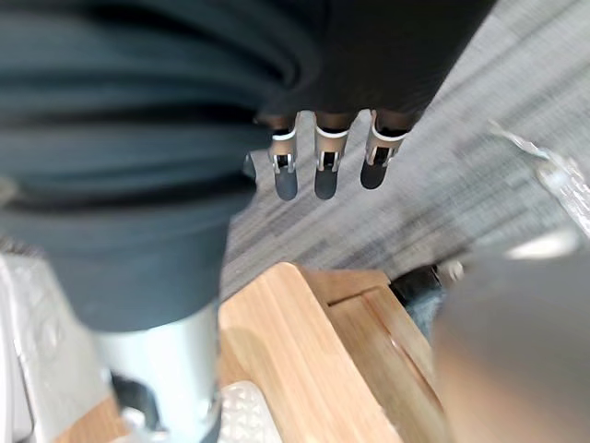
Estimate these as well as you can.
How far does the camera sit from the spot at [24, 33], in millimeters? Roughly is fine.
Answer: Depth: 35mm.
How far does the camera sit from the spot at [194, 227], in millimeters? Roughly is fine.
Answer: Depth: 61mm.
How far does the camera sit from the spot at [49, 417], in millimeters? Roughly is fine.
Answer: Depth: 425mm.
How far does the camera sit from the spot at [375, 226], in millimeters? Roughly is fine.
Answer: Depth: 683mm.
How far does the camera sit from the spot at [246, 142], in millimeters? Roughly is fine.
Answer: Depth: 61mm.
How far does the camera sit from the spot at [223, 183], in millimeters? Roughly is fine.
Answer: Depth: 62mm.
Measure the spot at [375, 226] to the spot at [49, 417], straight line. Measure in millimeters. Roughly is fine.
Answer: 710mm or so.
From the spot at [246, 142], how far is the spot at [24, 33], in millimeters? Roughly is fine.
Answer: My estimate is 37mm.
